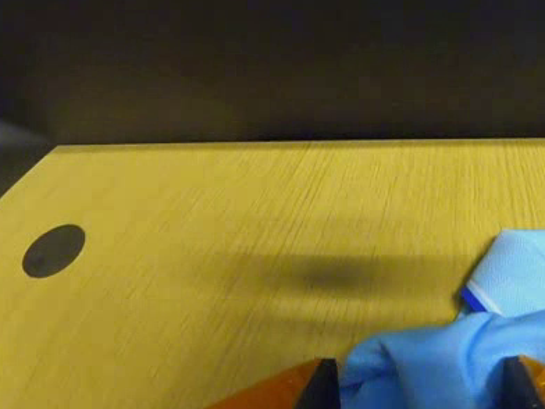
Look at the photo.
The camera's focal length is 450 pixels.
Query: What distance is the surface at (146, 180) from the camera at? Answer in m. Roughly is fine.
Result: I'd estimate 0.32 metres.
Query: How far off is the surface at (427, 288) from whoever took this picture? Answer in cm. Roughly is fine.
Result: The surface at (427, 288) sits about 18 centimetres away.
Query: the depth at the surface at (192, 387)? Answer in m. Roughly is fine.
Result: Roughly 0.17 metres.
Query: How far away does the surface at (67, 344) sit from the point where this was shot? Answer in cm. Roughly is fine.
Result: The camera is 21 centimetres from the surface at (67, 344).
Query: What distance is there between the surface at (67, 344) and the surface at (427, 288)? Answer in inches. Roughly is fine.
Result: Around 7 inches, point to point.
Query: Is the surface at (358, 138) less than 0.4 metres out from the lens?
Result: Yep.
